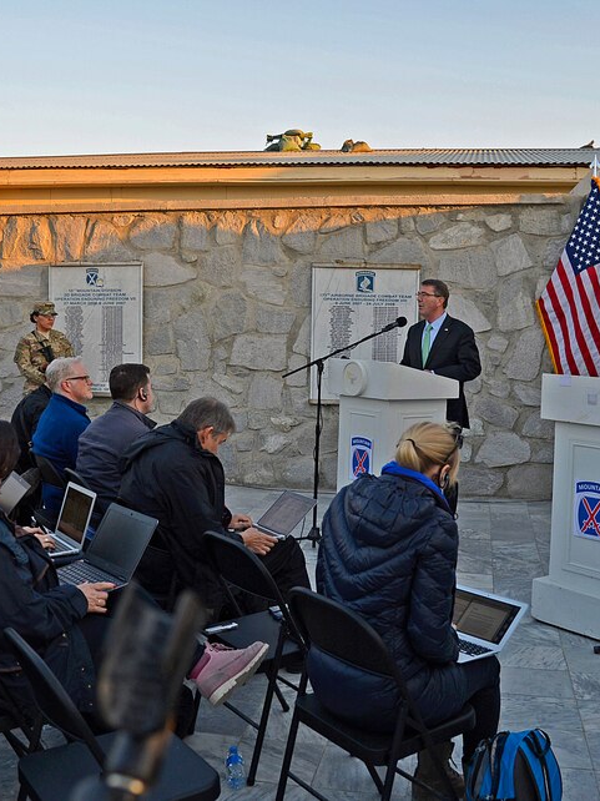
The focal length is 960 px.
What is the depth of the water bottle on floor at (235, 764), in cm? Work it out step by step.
Edges: (233, 744), (236, 790)
True size ~ 15.5 cm
Size in the image = sqrt((236 - 233)**2 + (790 - 744)**2) = 46 px
Distance from the camera = focal length * true size / size in the image = 960 * 15.5 / 46 = 323.5 cm
